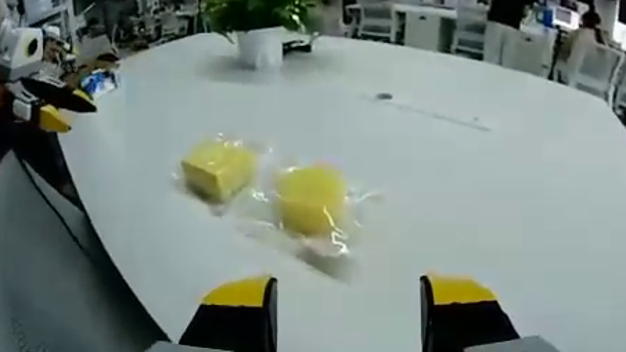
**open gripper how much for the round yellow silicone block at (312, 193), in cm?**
7.2 cm

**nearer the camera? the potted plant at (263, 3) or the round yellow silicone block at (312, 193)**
the round yellow silicone block

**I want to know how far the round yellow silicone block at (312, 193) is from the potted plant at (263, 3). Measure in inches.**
25.8 in

